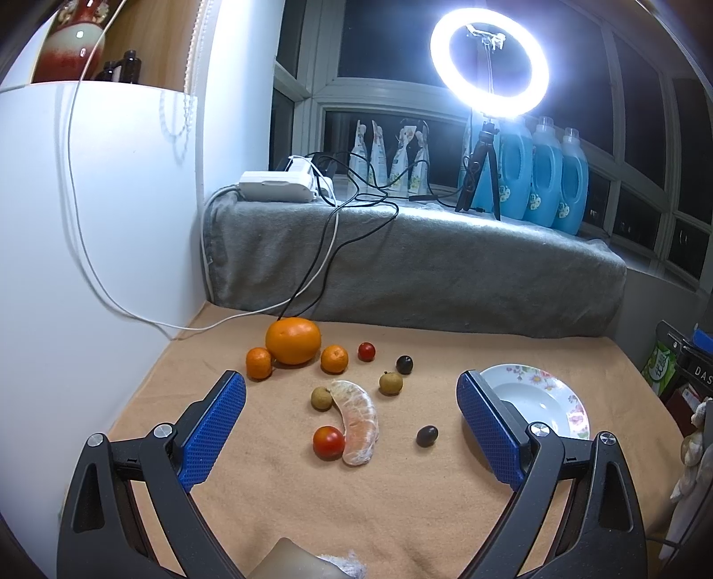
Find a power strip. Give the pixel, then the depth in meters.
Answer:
(281, 182), 0.387 meters

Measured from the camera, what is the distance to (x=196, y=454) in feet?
0.209

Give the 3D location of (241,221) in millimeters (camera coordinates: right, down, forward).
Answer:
(-171, -117, 391)

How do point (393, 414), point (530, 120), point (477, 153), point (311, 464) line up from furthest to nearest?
point (530, 120)
point (477, 153)
point (393, 414)
point (311, 464)

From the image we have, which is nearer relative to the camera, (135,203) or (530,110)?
(135,203)

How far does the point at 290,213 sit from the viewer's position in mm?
387

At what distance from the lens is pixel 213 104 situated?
1.113ft

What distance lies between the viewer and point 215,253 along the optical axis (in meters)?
0.414

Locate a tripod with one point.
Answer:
[488, 67]

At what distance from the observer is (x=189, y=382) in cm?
30.4

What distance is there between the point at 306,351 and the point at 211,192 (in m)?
0.320

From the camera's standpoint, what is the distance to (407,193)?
0.826m

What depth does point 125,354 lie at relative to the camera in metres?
0.255

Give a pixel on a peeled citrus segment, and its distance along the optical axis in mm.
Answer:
[358,421], 267 mm

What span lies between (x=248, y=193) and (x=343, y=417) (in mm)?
365

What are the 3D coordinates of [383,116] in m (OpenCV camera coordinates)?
(0.128, -0.746, 0.955)

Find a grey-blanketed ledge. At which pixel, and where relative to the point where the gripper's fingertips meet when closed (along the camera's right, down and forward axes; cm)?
(401, 266), offset (7.5, -8.1, 27.9)

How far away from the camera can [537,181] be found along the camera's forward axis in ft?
1.800

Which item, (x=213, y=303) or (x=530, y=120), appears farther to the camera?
(x=530, y=120)

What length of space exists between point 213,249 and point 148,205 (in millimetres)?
148

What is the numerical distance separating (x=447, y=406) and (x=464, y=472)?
0.315ft
